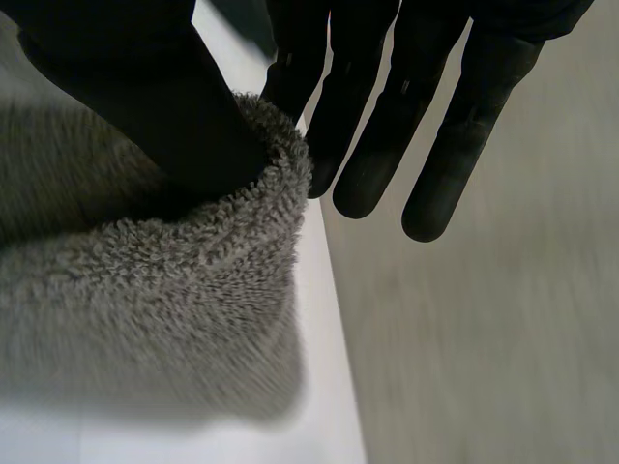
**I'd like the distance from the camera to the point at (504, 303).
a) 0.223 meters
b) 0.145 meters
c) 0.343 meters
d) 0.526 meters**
d)

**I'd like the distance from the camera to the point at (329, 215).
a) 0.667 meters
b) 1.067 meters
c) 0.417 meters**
a)

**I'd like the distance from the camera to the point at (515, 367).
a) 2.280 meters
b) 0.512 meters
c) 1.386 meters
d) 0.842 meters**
b)

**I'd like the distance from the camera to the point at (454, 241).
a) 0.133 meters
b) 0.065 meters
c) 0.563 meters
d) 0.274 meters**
c)

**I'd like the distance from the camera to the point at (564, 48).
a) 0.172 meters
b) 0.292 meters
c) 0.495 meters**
c)

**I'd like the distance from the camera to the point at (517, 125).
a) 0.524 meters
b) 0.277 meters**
a)

